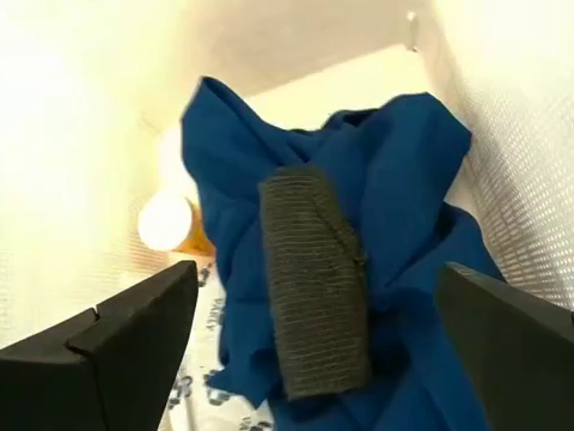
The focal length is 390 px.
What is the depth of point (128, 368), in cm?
7.1
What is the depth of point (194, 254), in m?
0.312
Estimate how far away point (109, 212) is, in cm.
29.3
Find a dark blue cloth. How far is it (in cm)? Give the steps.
Location: (388, 151)
Endpoints: (218, 254), (488, 254)
Size in pixels = 488 - 218 = 270 px
Real size ≈ 15.4 cm
Depth = focal length × real size / size in pixels = 390 × 15.4 / 270 = 22.2 cm
